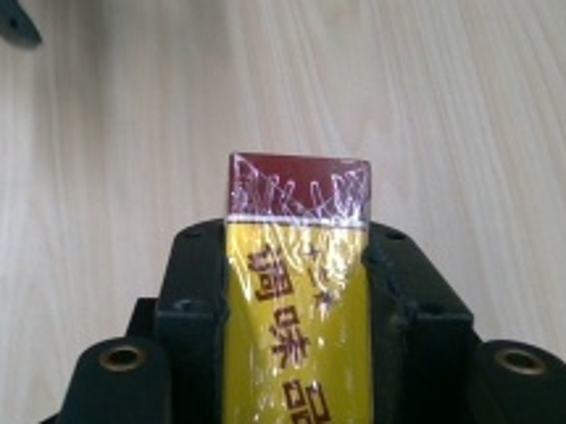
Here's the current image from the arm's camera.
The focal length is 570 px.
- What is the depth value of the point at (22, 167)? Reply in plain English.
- Relative to the camera, the point at (22, 167) sits at a depth of 28.3 centimeters.
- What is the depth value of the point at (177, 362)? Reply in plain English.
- Relative to the camera, the point at (177, 362) sits at a depth of 7.4 centimeters.
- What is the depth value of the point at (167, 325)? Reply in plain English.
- Relative to the camera, the point at (167, 325) sits at a depth of 7.3 centimeters.
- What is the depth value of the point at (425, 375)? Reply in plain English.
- Relative to the camera, the point at (425, 375) sits at a depth of 7.5 centimeters.
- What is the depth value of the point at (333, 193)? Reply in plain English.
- Relative to the camera, the point at (333, 193) sits at a depth of 9.4 centimeters.
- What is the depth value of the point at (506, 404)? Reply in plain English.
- Relative to the camera, the point at (506, 404) sits at a depth of 6.3 centimeters.
